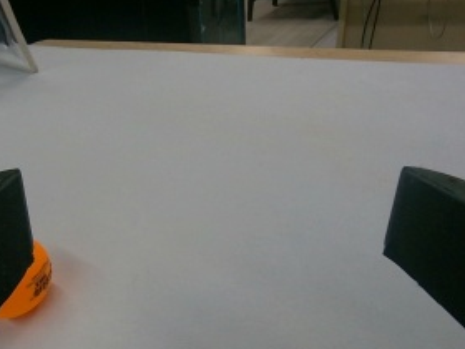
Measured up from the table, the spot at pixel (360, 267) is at 0 millimetres.
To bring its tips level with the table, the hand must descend 71 millimetres.
